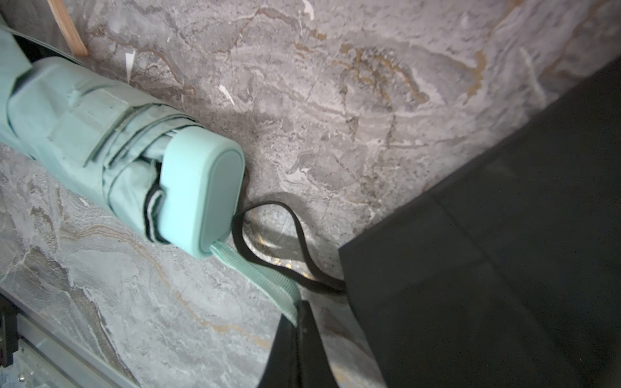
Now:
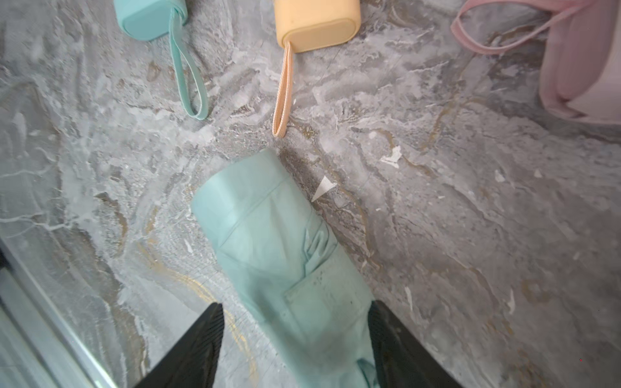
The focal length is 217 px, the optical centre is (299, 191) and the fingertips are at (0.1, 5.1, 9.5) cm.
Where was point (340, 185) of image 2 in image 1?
[137, 48]
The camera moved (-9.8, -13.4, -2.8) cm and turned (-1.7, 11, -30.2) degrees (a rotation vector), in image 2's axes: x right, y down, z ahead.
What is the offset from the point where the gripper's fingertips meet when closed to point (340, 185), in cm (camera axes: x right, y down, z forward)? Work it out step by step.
Same point in image 1: (137, 48)
Lens distortion: small
Without the rotation = (137, 48) rotated by (1.7, -11, 30.2) degrees = (178, -68)
Parallax in y = -68 - 185 = -253 px
Pixels from centre = -68 - 191 = -259 px
Depth = (focal length * move down - pixels from centre * move ahead) / parallax = (217 * (-13.4) - (-259) * (-2.8)) / (-253) = (-2907.8 - 725.2) / (-253) = -3633 / (-253) = 14.4 cm
Right of the camera = (x - centre x) * depth / focal length = (340 - 299) * 14.4 / 217 = 2.7 cm
Down from the camera = (y - centre y) * depth / focal length = (185 - 191) * 14.4 / 217 = -0.4 cm
From the fingertips = (right, down, depth) - fingertips = (2.7, -0.4, 14.4) - (0.1, 5.1, 9.5) = (2.6, -5.5, 4.9) cm
Between the fingers? no
